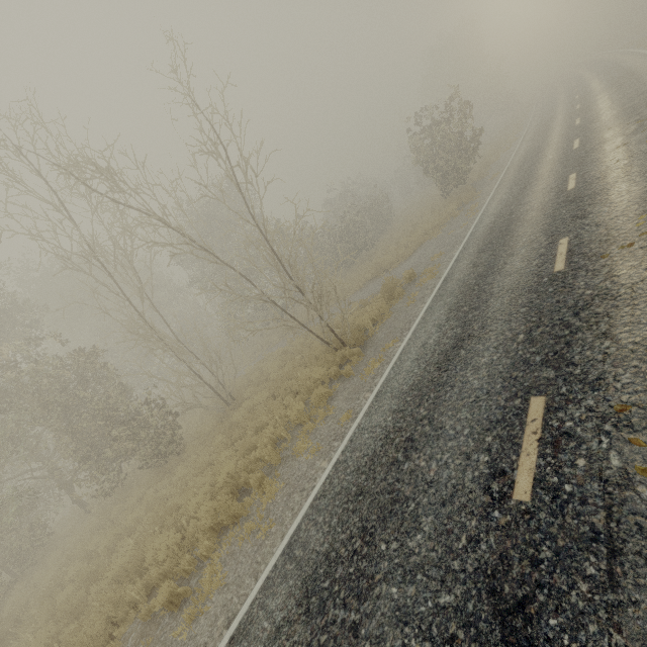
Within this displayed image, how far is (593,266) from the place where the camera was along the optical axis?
231 inches

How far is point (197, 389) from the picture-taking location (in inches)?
1071

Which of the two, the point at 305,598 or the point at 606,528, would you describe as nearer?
the point at 606,528

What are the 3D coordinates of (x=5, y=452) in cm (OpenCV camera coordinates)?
(-1191, 483, 1212)

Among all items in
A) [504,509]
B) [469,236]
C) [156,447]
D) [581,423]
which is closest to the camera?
[504,509]

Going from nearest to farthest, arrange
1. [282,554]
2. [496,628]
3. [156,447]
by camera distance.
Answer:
[496,628] → [282,554] → [156,447]

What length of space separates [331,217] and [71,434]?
1274 inches

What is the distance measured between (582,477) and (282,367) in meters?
13.1

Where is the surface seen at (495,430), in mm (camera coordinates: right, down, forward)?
(2314, 1432, 4344)

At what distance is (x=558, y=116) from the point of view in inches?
831

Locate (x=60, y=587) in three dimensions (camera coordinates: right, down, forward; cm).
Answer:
(-886, 889, 1088)

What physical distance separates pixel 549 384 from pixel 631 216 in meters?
4.67

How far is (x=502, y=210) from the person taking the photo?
40.6ft

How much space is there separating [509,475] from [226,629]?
475 cm

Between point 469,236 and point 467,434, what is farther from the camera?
point 469,236

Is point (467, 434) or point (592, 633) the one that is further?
point (467, 434)

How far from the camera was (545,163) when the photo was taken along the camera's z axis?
45.4 feet

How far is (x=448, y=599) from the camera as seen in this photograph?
311cm

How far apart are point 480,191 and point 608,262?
50.1 feet

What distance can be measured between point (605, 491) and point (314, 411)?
6.76 metres

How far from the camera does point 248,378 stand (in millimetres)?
18016

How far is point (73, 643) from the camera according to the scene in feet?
21.9
